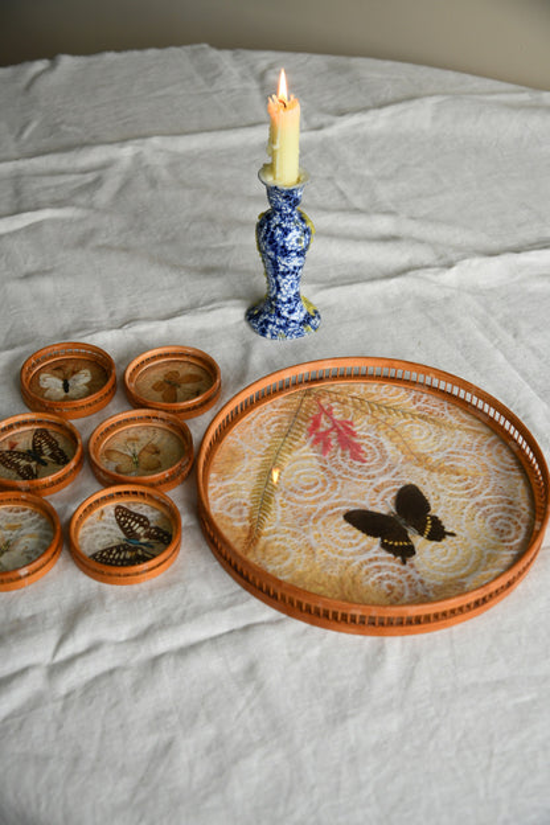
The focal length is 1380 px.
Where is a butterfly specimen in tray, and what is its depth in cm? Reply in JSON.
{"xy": [401, 522], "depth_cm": 120.2}
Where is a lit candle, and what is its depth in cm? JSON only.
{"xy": [283, 136], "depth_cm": 131.7}
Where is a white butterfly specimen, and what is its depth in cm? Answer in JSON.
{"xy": [65, 385], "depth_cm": 137.1}
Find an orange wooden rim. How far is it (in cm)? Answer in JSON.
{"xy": [124, 499], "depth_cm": 122.5}
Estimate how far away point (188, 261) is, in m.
1.59
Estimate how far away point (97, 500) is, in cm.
121.7
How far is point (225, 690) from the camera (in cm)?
109.8
